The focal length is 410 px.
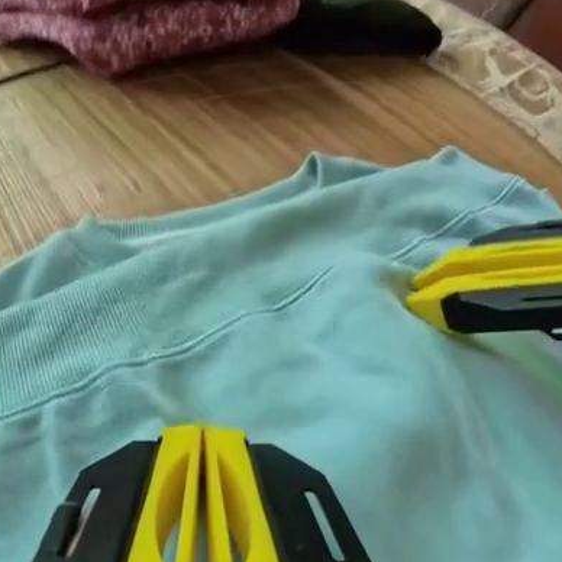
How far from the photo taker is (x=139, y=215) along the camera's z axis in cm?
27.2

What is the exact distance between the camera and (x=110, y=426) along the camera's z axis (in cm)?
15.2

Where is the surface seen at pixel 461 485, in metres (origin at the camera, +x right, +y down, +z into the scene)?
(0.083, 0.081, 0.157)

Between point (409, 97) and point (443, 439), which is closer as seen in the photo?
point (443, 439)

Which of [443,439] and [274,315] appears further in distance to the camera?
[274,315]

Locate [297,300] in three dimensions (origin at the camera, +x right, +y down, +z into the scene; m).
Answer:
(0.009, 0.010, 0.220)

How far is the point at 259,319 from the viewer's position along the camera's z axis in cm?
20.7

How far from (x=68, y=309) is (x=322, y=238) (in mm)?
151

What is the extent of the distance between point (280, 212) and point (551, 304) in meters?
0.16

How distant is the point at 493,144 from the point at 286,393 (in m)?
0.46

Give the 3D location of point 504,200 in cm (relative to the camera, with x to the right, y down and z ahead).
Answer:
(19.3, -8.2, 34.6)

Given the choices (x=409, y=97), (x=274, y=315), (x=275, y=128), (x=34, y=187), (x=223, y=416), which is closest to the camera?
(x=223, y=416)

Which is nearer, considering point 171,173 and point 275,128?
point 171,173

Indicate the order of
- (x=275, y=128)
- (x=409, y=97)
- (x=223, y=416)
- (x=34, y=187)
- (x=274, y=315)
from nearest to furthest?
(x=223, y=416)
(x=274, y=315)
(x=34, y=187)
(x=275, y=128)
(x=409, y=97)

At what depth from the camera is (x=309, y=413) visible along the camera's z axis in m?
0.17

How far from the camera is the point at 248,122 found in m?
0.38

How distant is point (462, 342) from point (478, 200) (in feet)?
0.58

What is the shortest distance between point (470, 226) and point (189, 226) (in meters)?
0.20

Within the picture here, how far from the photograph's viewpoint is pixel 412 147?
0.42 m

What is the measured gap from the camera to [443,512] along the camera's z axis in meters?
0.15

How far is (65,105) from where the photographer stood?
1.202ft

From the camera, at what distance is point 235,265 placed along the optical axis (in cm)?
22.9
